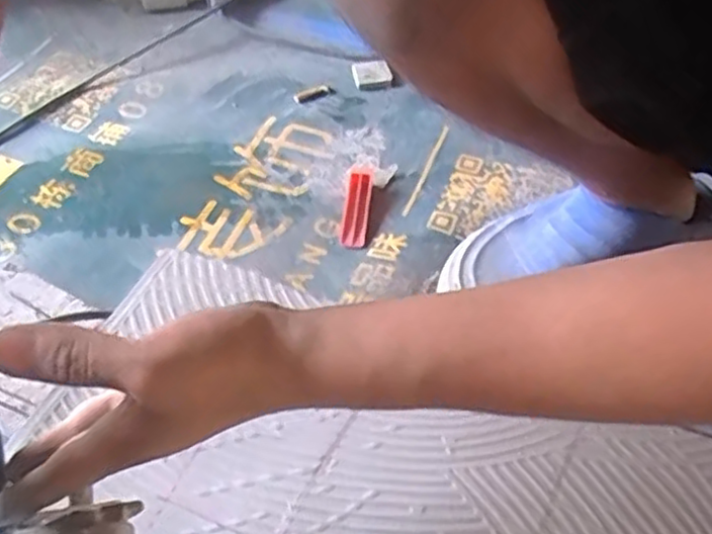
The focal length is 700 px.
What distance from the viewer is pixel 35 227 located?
648mm

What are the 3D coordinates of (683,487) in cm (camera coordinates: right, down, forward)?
(20.0, 13.5, 43.0)

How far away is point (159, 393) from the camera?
0.271 metres

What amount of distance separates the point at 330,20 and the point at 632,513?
67.1cm

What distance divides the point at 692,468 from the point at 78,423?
14.19 inches

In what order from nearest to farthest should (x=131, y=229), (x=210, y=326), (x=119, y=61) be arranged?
(x=210, y=326)
(x=131, y=229)
(x=119, y=61)

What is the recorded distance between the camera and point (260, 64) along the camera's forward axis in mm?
812

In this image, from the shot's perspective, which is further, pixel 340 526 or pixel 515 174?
pixel 515 174

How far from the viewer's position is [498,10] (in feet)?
0.972

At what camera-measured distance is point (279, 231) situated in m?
0.643

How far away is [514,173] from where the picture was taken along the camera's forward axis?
0.689 metres

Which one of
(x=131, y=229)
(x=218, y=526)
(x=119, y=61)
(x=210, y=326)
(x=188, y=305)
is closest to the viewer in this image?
(x=210, y=326)

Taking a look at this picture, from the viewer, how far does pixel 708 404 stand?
0.273 m

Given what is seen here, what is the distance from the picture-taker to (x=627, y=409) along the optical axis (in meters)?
0.285

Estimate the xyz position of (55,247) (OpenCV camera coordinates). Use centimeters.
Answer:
(-26.8, -1.8, 62.7)

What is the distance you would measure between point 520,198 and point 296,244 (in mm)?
217

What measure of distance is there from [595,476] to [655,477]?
0.121 ft

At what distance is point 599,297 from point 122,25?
0.754 meters

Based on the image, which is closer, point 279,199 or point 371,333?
point 371,333

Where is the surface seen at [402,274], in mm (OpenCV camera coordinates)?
(40, 7, 605)

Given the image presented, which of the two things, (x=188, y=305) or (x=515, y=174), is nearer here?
(x=188, y=305)

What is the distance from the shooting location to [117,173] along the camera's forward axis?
2.284 feet

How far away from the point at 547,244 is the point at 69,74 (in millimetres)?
578
